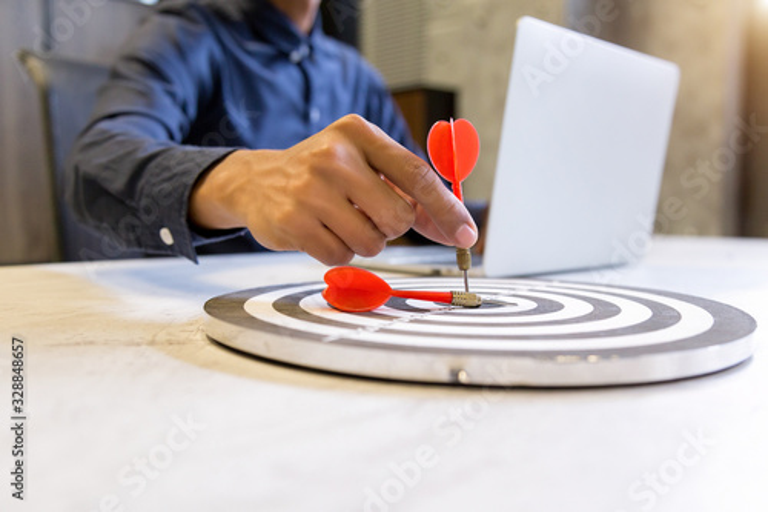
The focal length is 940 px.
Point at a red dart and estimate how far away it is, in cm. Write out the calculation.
Position in the image: (378, 291)
Edge pixels: (327, 286), (480, 302)
Apparent size = √((480 − 327)² + (302 − 286)²) = 154 px
Real size ≈ 8.6 cm
Distance = focal length × real size ÷ apparent size = 940 × 8.6 ÷ 154 = 52.5 cm
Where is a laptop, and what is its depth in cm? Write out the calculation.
Position in the image: (569, 159)
Edge pixels: (492, 275), (636, 54)
Apparent size = √((636 − 492)² + (275 − 54)²) = 264 px
Real size ≈ 20.8 cm
Distance = focal length × real size ÷ apparent size = 940 × 20.8 ÷ 264 = 74.1 cm
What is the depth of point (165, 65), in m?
1.07
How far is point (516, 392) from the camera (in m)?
0.43
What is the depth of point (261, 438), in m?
0.40
